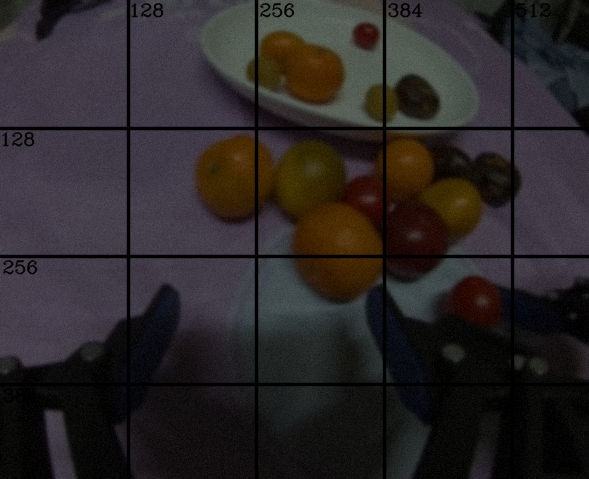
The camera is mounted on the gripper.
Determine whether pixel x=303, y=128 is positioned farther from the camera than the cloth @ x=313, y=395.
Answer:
yes
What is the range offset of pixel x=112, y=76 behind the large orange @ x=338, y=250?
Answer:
9.2 centimeters
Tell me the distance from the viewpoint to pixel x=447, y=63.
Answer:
27.3 centimeters
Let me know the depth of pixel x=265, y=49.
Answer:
22.1 centimeters
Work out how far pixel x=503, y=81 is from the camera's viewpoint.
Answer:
32.6 centimeters
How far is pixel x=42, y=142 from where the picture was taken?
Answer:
17.2 centimeters
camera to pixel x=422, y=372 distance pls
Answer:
7.4 centimeters
